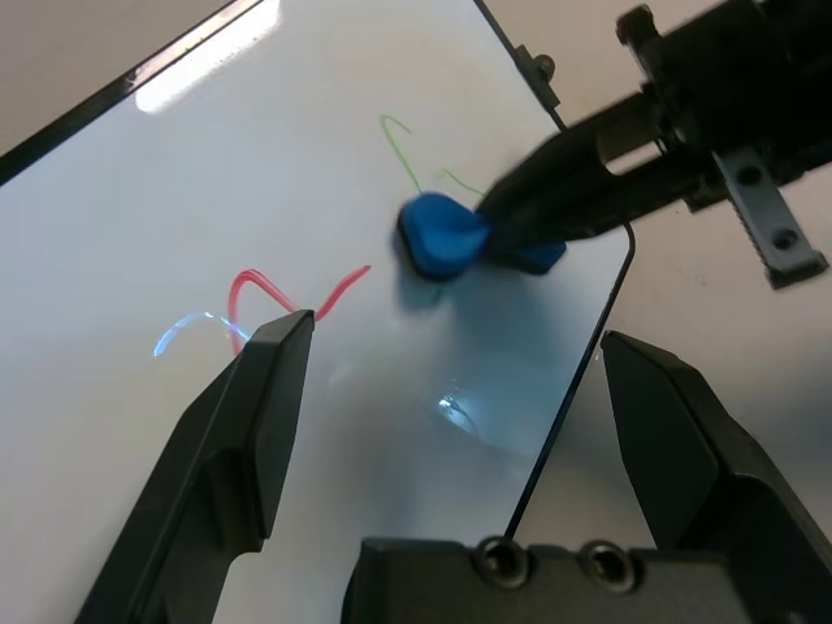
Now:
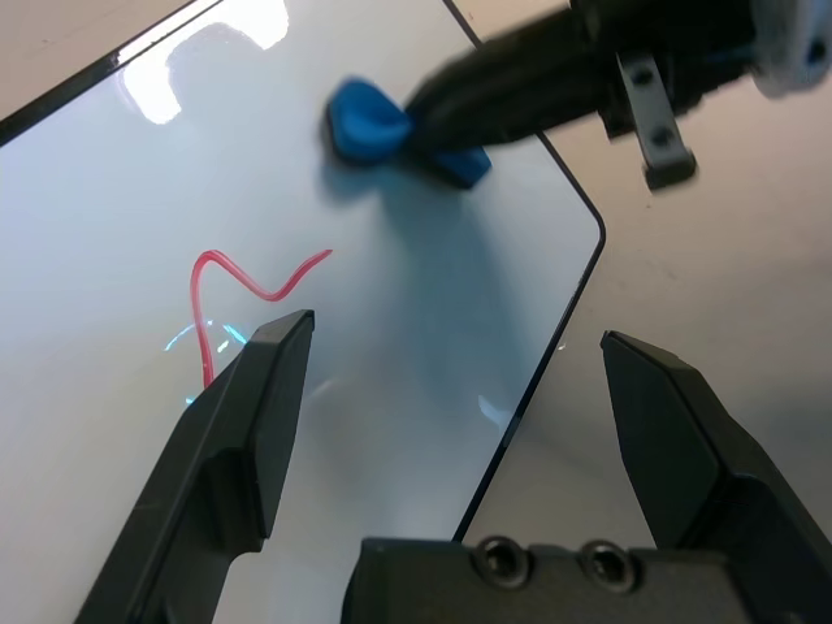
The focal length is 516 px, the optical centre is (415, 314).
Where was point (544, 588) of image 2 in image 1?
on the gripper
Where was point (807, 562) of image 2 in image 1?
on the gripper
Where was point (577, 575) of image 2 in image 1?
on the gripper
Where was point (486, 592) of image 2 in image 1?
on the gripper
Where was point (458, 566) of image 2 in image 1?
on the gripper
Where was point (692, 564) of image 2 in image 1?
on the gripper
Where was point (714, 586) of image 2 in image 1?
on the gripper
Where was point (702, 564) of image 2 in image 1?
on the gripper
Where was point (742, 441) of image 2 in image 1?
on the gripper
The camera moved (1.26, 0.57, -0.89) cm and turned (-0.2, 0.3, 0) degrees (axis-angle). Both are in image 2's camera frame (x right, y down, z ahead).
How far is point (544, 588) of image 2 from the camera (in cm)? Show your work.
Match in image 1: it moves with the camera, so can't triangulate
Estimated depth ≈ 5.7 cm
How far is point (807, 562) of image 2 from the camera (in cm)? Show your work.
Match in image 1: it moves with the camera, so can't triangulate
Estimated depth ≈ 6.8 cm
